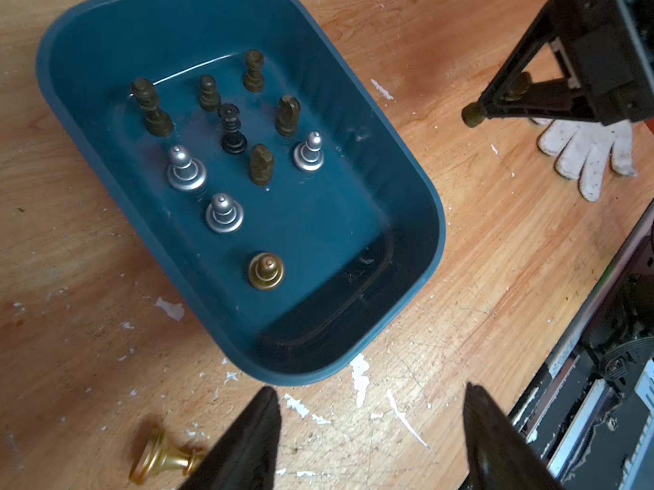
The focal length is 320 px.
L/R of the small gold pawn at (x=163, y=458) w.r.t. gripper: Left.
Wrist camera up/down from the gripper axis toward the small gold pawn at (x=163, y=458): Down.
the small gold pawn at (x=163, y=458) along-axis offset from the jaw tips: 4 cm.
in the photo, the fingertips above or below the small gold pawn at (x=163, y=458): Above.
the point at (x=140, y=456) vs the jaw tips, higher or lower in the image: Lower.
